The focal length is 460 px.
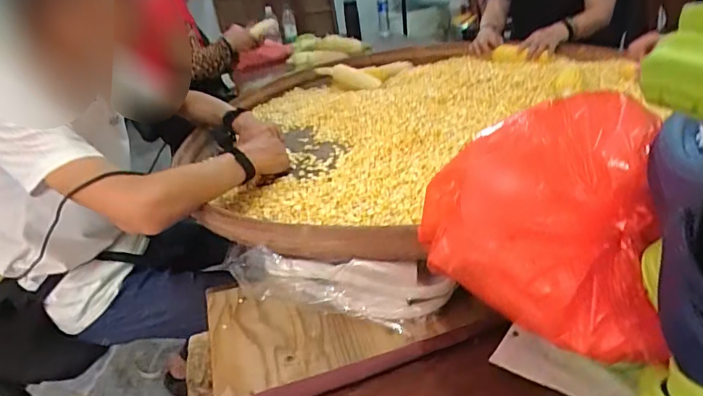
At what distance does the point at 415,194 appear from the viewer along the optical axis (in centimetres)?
76.3

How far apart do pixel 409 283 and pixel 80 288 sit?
69.3cm

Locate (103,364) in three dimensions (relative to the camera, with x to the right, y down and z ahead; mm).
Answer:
(-871, 584, 1620)

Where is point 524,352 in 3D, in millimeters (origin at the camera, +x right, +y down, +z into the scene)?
(193, 172, 516)

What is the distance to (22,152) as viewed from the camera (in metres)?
0.705

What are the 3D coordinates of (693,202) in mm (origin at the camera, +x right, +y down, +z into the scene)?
(244, 3, 329)

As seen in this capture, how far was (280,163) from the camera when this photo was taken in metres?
0.989

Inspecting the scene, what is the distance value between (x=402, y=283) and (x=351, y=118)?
697mm

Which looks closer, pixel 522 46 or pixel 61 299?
pixel 61 299

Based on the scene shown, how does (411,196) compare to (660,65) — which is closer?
(660,65)

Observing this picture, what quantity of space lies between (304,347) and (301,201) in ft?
1.128

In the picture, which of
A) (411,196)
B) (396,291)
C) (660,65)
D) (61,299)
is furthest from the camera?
(61,299)

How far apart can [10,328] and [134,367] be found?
615 millimetres

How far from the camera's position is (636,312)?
413 mm

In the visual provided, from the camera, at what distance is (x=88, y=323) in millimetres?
925

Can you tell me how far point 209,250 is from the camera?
112.3cm

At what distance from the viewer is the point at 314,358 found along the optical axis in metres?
0.543

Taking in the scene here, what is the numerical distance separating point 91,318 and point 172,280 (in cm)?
16.8

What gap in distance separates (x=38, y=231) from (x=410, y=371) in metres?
0.733

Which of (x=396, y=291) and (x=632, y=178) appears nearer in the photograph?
(x=632, y=178)

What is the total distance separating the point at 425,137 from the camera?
925 millimetres

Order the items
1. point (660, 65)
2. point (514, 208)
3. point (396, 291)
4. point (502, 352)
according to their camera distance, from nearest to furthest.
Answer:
point (660, 65) < point (514, 208) < point (502, 352) < point (396, 291)

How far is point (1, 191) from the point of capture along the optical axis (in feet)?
2.657
